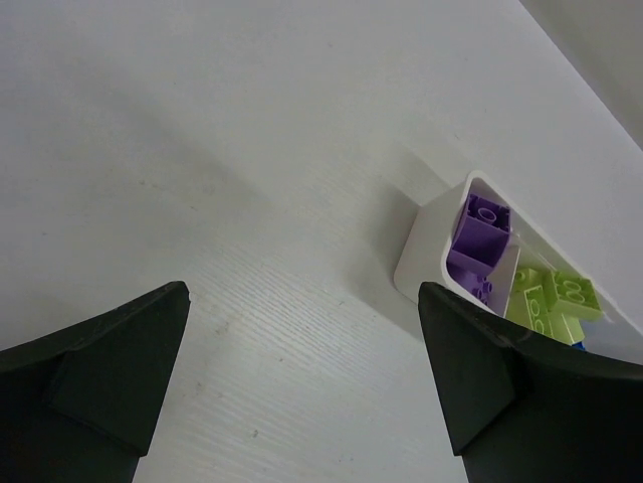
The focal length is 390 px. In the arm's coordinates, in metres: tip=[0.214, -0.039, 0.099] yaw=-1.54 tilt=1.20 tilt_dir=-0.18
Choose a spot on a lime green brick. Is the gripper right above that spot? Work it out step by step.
Lime green brick: pixel (570, 294)
Spot straight below the gripper: (233, 312)
Error right in the image ~ 0.249 m
Error up in the image ~ 0.018 m
Image right, in the arm's axes = (cos(yaw), sin(yaw)) = (cos(-1.54), sin(-1.54)) = (0.031, -1.000)
Image up, in the arm's axes = (-sin(yaw), cos(yaw)) = (1.000, 0.031)
Move = error right * image right + error up * image up = 0.249 * (0.031, -1.000) + 0.018 * (1.000, 0.031) = (0.026, -0.248) m
Goal = tip + move = (0.214, -0.039) + (0.026, -0.248) = (0.240, -0.287) m
Length of the move = sqrt(0.026**2 + (-0.248)**2) = 0.249 m
Lined up (within 0.02 m)? 0.249 >= 0.02, so no
